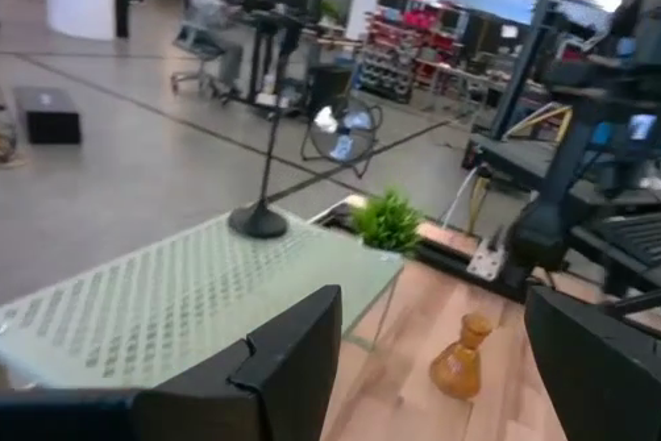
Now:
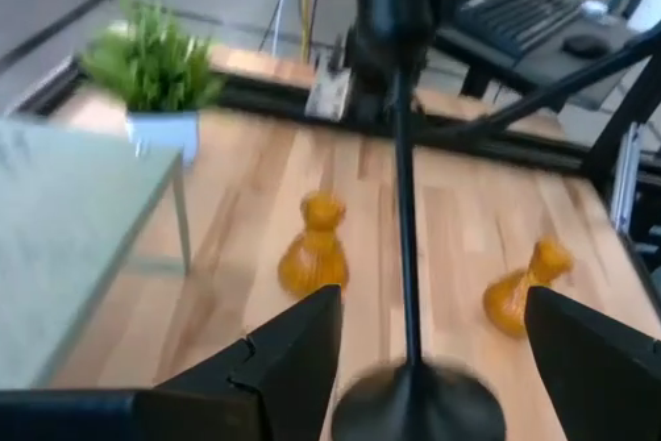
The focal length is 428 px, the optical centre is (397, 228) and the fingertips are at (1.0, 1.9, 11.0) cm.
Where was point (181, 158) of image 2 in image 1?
[400, 271]
